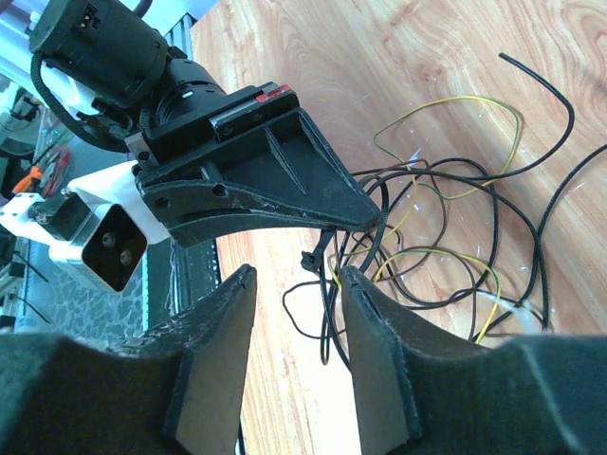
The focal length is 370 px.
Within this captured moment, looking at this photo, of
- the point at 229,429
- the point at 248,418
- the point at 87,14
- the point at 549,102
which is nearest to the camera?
the point at 229,429

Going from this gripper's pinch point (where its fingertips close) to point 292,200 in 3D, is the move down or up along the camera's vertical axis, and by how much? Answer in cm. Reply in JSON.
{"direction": "up", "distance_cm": 3.2}

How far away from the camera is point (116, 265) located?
0.21 metres

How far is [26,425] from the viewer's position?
3.1 cm

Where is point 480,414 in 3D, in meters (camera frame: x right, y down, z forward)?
(0.022, 0.023, 0.044)

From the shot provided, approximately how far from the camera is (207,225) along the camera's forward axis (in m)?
0.21

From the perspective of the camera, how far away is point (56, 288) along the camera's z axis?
614 mm

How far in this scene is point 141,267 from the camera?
1.601 feet

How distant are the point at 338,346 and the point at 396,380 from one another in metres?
0.23

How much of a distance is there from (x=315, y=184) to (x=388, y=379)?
0.412 feet

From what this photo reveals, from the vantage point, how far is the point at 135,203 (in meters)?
0.22

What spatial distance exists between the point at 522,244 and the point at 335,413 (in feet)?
0.59

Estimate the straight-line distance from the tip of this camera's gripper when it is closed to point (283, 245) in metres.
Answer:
0.21

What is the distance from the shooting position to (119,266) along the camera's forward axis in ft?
0.71

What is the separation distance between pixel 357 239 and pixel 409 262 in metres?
0.05

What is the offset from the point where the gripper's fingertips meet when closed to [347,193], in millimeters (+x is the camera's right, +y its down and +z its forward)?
(30, -35, 34)

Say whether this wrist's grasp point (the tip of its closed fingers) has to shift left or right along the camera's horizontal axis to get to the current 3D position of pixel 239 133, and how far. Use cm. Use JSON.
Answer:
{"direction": "left", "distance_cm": 2.7}

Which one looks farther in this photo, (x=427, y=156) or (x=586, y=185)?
(x=427, y=156)

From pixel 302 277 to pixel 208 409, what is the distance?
259 millimetres

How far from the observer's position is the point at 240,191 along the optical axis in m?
0.19

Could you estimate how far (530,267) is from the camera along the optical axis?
23.4cm

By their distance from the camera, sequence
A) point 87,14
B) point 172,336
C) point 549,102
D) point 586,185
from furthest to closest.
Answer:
point 549,102 → point 586,185 → point 87,14 → point 172,336

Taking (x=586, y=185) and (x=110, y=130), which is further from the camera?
(x=110, y=130)

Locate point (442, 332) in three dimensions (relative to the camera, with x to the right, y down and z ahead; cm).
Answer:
(3.2, 2.4, 8.3)

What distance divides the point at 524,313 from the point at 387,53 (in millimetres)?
268

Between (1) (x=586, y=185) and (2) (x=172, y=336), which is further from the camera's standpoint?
(1) (x=586, y=185)

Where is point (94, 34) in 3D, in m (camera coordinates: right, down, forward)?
(-0.115, -0.106, 0.204)
